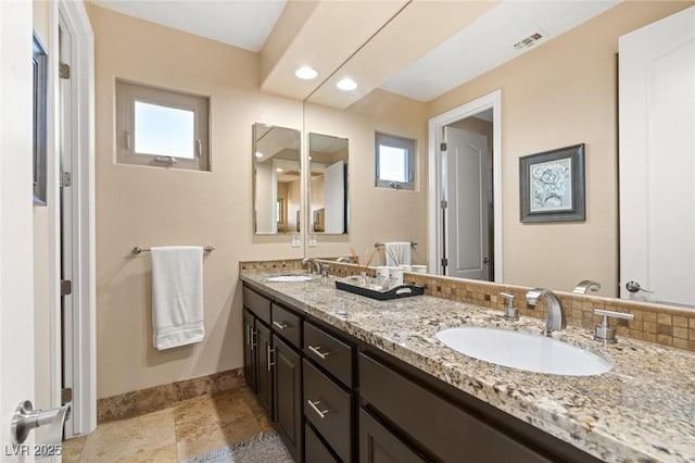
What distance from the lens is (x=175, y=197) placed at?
218 centimetres

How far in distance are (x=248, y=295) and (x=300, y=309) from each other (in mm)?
1027

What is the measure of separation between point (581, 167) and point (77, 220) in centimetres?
242

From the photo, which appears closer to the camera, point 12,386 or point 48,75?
point 12,386

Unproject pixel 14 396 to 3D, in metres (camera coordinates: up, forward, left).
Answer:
(-0.23, 0.44, 0.47)

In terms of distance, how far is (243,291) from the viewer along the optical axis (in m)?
2.37

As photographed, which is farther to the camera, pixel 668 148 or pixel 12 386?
pixel 668 148

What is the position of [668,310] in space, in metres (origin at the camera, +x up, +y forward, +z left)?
(-0.20, 0.80, -0.83)

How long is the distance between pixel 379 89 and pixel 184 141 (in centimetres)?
145

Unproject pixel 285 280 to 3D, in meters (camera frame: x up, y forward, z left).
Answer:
(-0.33, 2.11, 0.42)

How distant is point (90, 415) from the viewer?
1831 mm

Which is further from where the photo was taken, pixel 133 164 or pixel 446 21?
pixel 133 164

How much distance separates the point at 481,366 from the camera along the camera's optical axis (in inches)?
26.1

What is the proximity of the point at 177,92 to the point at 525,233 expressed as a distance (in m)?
2.41

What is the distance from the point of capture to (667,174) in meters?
0.82

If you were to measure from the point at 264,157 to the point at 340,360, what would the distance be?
1.90 metres

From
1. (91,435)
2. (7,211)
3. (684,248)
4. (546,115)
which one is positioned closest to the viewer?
(7,211)

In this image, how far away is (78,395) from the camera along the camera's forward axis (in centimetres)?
180

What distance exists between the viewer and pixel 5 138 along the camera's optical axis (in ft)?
1.40

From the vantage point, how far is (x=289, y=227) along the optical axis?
2590mm

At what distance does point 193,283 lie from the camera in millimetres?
2160

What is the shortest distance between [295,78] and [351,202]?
3.48 ft

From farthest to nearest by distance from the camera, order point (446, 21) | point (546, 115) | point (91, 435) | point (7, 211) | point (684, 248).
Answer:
point (91, 435) → point (446, 21) → point (546, 115) → point (684, 248) → point (7, 211)
